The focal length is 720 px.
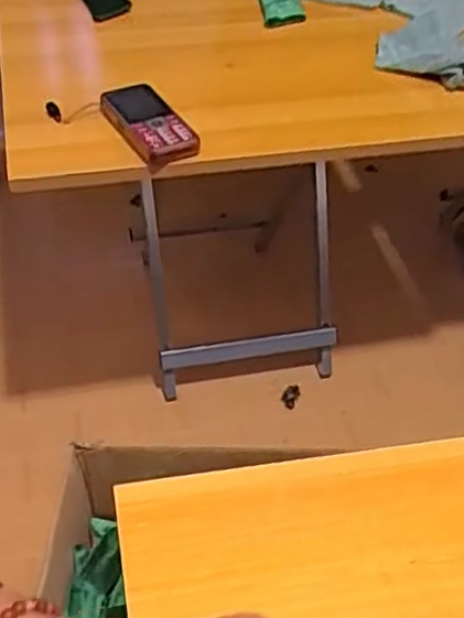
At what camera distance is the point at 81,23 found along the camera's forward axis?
3.198 ft

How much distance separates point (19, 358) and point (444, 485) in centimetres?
138.2

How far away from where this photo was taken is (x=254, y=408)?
123.1 cm

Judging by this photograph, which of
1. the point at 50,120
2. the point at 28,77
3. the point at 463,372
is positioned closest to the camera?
the point at 50,120

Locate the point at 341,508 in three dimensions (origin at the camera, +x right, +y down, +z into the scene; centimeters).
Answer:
(6.8, 12.5, 43.9)

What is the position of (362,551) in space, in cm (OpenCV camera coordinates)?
(7.8, 14.7, 42.0)

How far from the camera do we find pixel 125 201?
1.561m

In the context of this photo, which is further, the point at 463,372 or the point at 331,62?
the point at 463,372

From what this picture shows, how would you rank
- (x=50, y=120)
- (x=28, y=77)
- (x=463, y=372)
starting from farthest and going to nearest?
(x=463, y=372) → (x=28, y=77) → (x=50, y=120)

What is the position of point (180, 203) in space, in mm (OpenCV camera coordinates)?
(-96, -187, 1354)

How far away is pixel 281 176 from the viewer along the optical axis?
1280 mm

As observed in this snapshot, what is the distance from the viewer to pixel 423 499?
17.63 inches

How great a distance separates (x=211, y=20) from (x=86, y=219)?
66.3 centimetres

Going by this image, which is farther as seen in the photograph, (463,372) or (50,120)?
(463,372)

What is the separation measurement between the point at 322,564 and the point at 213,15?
819 millimetres

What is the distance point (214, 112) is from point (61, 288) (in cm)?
90.1

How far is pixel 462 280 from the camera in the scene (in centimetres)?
155.6

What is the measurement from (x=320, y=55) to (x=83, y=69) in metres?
0.301

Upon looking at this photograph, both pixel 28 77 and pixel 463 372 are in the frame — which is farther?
pixel 463 372

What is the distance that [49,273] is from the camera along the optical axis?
164.6 centimetres

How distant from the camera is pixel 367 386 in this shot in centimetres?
126.4

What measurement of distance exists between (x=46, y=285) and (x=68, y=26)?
2.522 ft

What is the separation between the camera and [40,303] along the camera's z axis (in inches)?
65.71
